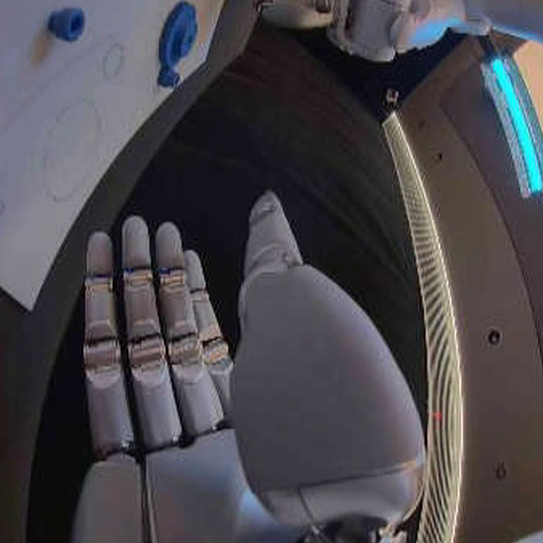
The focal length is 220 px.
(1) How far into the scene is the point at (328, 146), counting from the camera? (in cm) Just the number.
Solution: 135.5
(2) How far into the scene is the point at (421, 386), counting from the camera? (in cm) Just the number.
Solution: 118.7
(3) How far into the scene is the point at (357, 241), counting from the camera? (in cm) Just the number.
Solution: 119.3
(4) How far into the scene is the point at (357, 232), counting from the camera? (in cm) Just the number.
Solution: 122.2
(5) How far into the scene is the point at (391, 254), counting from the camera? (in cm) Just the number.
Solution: 137.1
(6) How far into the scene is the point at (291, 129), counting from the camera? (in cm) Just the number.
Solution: 120.7
